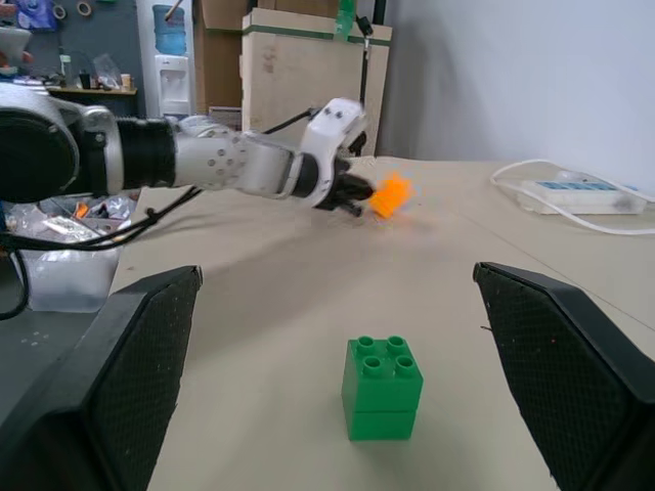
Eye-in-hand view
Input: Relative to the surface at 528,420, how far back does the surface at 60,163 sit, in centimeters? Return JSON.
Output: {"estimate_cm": 17.7}
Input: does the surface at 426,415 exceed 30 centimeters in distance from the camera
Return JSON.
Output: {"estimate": false}
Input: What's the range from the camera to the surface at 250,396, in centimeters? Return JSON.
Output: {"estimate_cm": 22.5}
